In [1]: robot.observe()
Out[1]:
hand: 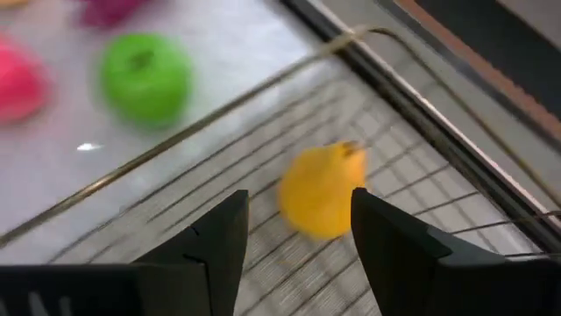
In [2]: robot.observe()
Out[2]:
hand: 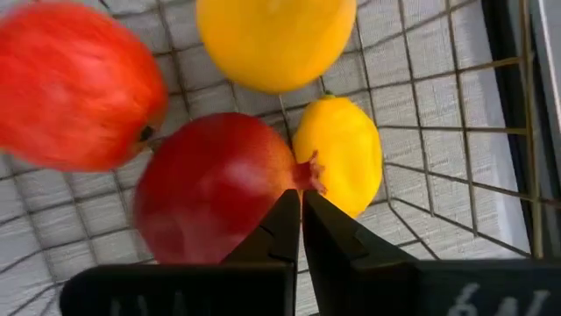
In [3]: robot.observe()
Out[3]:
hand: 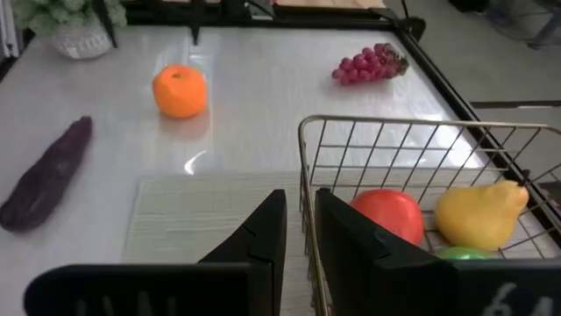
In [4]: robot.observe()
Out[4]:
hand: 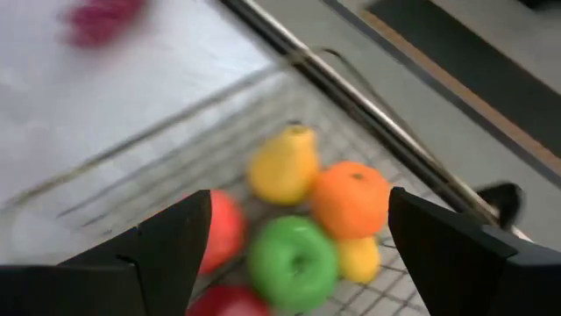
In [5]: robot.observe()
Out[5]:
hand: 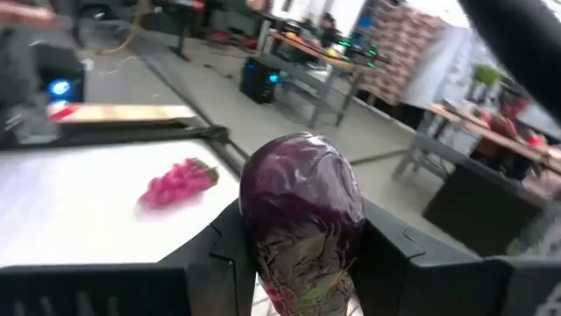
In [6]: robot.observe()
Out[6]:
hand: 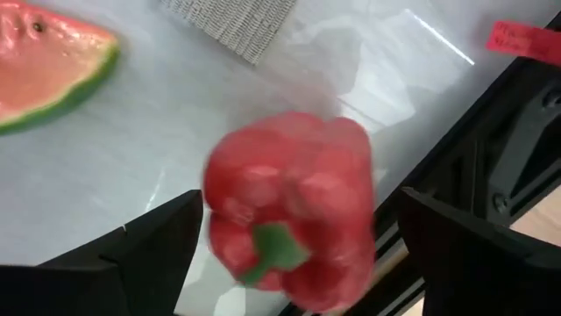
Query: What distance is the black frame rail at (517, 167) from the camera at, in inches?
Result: 6 inches
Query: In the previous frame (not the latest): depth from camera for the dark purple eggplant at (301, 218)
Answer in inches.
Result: 3 inches
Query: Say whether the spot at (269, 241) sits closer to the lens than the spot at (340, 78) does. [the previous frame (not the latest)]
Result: yes
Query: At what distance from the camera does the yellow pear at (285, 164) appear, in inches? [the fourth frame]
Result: 10 inches
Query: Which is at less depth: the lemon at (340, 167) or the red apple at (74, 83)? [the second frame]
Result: the red apple
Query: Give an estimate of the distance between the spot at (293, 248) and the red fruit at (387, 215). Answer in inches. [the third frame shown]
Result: 4 inches
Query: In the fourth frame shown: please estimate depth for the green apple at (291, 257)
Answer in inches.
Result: 9 inches
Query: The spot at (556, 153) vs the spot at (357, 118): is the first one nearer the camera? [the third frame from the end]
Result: no
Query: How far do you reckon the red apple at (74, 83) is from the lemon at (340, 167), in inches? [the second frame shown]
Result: 5 inches
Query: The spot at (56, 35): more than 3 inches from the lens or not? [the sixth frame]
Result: yes
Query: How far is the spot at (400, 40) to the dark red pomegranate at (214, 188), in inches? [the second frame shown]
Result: 6 inches
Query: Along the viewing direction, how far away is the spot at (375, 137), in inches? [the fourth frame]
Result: 14 inches
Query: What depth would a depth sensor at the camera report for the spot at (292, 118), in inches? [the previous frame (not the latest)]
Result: 136 inches
